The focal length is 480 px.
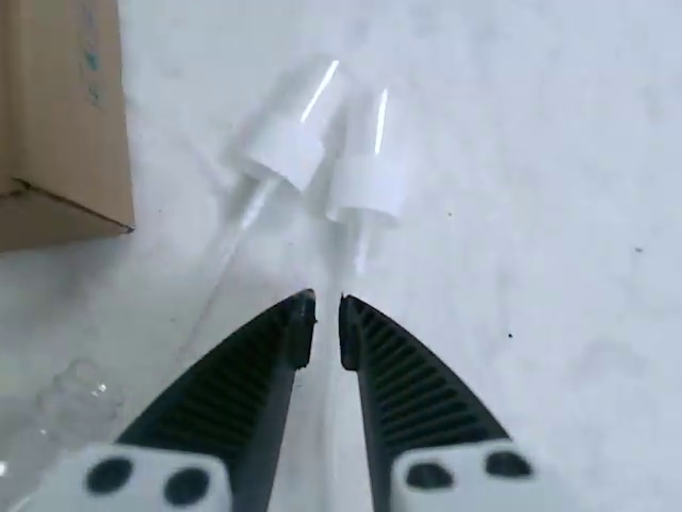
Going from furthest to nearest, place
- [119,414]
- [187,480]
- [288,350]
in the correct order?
[119,414], [288,350], [187,480]

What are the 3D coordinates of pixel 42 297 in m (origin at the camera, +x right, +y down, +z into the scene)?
(-0.100, 0.013, 0.156)

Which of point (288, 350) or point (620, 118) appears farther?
point (620, 118)

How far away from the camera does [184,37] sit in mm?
170

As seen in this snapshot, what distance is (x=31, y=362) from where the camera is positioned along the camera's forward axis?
153 mm

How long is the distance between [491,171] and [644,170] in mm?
52

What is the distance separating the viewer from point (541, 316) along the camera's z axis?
6.19 inches

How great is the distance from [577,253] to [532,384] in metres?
0.046

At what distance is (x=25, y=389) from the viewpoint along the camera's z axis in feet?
0.496

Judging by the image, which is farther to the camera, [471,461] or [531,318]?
[531,318]

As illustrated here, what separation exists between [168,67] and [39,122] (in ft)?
0.210

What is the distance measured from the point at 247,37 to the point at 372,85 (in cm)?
4.7

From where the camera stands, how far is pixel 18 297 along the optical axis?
156 millimetres

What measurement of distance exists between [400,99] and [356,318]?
84 millimetres

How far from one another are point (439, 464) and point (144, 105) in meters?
0.149

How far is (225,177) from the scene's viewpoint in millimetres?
162

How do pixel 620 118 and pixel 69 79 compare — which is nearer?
pixel 69 79

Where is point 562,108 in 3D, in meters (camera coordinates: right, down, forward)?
(0.074, -0.052, 0.168)

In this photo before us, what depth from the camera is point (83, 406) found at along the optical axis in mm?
151

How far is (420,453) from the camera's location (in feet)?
0.261

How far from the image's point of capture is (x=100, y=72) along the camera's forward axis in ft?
0.486

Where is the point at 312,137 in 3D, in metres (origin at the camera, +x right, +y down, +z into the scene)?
(-0.012, -0.040, 0.160)

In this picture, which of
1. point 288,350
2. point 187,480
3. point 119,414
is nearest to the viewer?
point 187,480
